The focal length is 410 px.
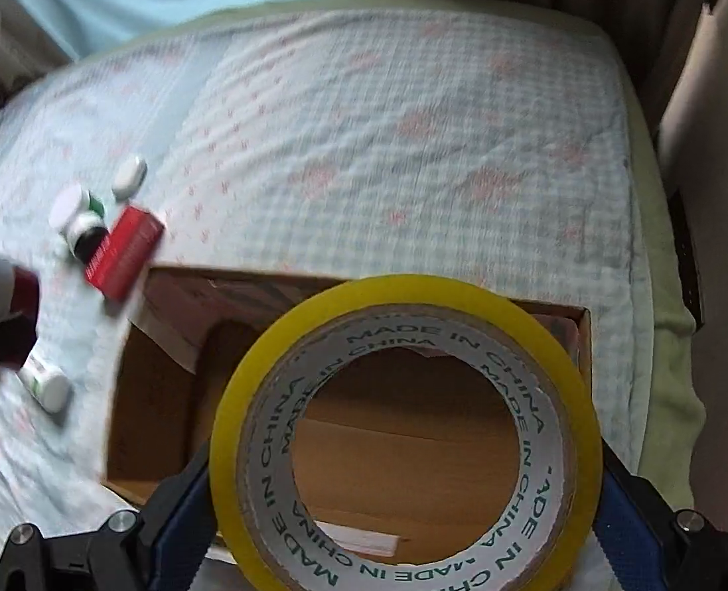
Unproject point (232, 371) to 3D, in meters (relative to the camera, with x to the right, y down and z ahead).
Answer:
(-0.117, 0.065, 0.344)

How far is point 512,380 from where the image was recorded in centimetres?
9.9

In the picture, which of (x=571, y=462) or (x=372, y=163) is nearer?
(x=571, y=462)

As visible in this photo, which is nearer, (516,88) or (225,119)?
(516,88)

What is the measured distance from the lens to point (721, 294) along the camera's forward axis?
39.6 cm

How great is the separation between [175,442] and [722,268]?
68.0cm

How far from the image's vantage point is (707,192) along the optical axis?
44.1 centimetres

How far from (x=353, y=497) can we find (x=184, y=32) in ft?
2.597

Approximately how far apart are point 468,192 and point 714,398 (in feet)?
1.390

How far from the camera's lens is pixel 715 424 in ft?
1.166

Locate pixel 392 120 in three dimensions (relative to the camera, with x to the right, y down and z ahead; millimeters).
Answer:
(28, -193, 419)

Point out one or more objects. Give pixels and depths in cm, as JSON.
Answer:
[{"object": "yellow tape roll", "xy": [406, 465], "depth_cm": 29.2}]

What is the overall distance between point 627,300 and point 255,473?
0.333m

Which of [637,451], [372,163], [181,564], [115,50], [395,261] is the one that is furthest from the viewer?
[115,50]

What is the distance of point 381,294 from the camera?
94mm

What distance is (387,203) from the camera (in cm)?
38.2

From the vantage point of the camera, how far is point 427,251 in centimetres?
35.6

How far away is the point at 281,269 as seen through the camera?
0.376 m
